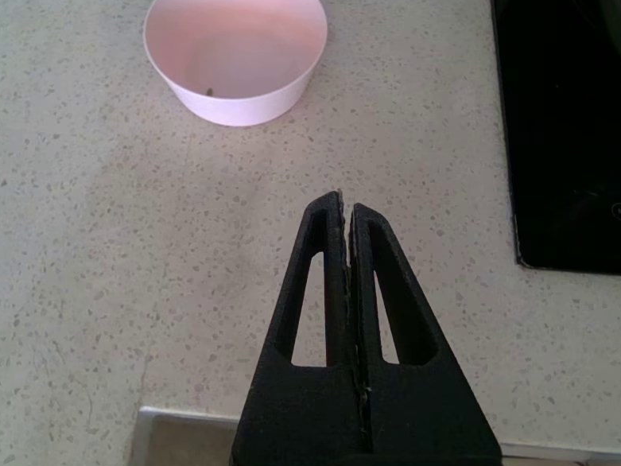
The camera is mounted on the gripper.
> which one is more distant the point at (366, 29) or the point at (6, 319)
point at (366, 29)
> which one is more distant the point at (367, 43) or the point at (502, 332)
point at (367, 43)
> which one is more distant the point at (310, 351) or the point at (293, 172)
point at (293, 172)
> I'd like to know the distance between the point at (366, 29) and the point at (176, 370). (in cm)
26.7
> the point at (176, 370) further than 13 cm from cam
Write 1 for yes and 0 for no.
1
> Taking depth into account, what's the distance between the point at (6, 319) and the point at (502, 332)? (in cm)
27.1
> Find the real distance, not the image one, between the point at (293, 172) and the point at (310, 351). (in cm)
11.2
